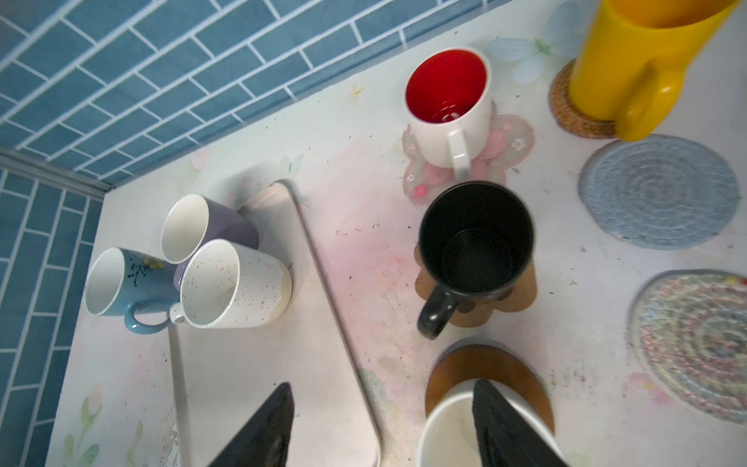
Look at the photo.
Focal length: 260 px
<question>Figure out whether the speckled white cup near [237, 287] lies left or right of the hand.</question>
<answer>left</answer>
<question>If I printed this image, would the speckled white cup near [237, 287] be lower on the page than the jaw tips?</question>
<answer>no</answer>
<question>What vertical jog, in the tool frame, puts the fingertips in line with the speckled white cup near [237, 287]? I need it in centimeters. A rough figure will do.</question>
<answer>7 cm down</answer>
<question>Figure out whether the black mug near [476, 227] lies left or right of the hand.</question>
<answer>right</answer>
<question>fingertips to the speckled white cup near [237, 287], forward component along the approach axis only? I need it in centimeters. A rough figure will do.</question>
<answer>about 16 cm</answer>
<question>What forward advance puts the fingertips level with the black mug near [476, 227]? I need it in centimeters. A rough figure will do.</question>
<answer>about 20 cm</answer>
